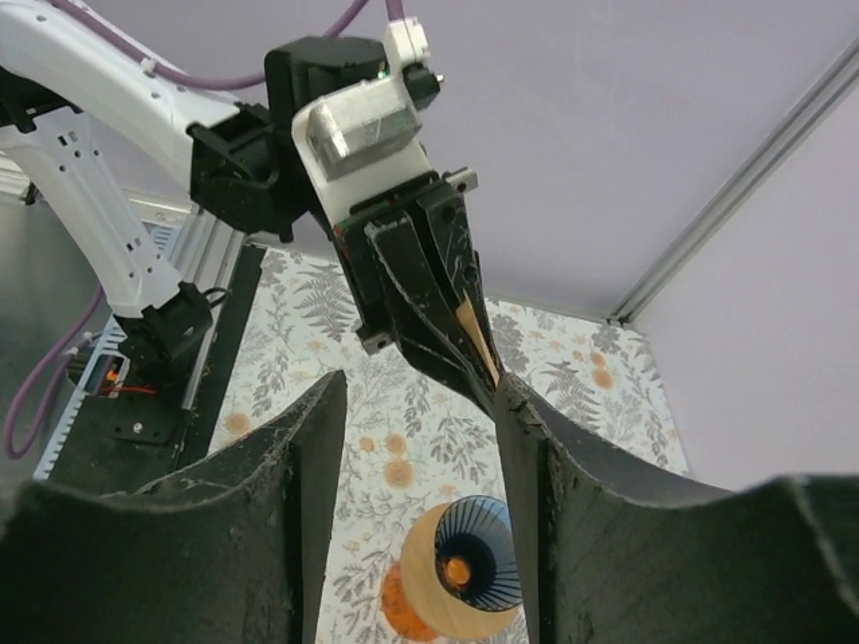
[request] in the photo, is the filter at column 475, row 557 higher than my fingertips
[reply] No.
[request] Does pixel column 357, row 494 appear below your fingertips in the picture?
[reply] Yes.
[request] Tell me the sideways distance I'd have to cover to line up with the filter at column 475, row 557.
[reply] 5 cm to the right.
